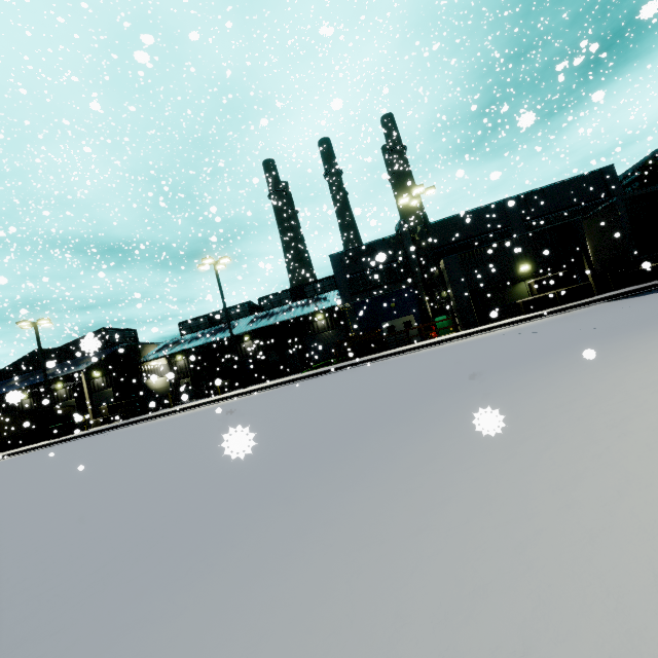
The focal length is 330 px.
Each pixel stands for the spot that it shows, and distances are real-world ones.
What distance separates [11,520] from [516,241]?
81.3 feet

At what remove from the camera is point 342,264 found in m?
31.2

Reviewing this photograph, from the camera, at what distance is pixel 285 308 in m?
38.0

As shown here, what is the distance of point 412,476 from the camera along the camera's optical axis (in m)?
2.13

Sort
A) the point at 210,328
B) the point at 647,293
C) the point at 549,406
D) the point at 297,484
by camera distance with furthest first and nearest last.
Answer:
the point at 210,328, the point at 647,293, the point at 549,406, the point at 297,484

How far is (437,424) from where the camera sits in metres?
3.17

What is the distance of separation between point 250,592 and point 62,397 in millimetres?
47578

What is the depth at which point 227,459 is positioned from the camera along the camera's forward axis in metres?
4.06

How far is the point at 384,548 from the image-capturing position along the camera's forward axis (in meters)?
1.46

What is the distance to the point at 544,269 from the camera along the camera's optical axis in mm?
20875

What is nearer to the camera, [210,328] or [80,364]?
[80,364]

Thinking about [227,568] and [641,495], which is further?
[227,568]

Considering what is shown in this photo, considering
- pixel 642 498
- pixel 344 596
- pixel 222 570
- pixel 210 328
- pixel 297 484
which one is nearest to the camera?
pixel 344 596

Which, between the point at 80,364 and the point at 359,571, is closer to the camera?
the point at 359,571

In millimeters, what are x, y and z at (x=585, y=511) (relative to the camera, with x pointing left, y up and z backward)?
(-1056, -751, -1354)

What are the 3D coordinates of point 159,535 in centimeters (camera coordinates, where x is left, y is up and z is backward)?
(116, -142, -226)

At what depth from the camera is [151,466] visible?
194 inches

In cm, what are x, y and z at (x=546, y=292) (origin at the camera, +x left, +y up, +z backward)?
(-1305, 219, -1975)

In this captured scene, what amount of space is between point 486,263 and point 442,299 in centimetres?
546

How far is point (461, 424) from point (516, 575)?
193 centimetres

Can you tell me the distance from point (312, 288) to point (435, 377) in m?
37.0

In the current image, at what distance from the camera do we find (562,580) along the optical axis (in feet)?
3.45

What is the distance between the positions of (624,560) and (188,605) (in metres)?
1.67
